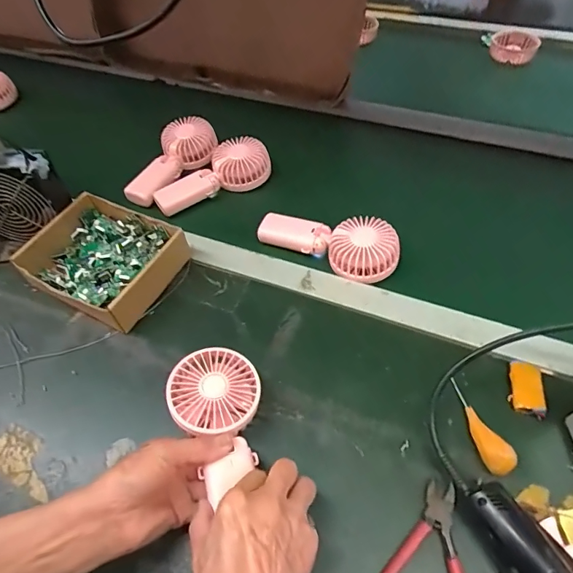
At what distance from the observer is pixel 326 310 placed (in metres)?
0.517

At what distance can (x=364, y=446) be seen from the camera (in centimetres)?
42.2

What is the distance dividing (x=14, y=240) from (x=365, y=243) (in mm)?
463

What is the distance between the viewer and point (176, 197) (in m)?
0.635

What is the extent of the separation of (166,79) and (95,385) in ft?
2.166

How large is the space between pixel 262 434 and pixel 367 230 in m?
0.273

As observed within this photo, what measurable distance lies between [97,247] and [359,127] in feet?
1.582

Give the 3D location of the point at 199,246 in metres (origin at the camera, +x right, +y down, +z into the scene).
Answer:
(-0.117, -0.053, 0.582)

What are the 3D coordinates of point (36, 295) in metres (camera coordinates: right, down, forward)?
(-0.317, 0.012, 0.549)

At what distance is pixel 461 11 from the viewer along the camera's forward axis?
3.140 feet

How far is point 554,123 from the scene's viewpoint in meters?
0.945

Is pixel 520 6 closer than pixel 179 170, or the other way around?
pixel 179 170

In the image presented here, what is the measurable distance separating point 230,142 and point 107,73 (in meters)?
0.436

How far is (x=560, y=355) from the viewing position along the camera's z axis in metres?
0.461

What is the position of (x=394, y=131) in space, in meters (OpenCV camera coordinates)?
(0.186, -0.265, 0.743)

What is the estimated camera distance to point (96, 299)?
494mm

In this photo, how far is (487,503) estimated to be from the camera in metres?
0.360

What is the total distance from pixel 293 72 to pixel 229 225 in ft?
2.043

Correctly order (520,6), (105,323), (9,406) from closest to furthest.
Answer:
(9,406), (105,323), (520,6)

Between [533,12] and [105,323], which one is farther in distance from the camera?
[533,12]

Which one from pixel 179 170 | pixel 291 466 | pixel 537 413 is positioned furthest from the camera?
pixel 179 170

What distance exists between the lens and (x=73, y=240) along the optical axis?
1.874ft

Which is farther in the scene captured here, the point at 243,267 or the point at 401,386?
the point at 243,267
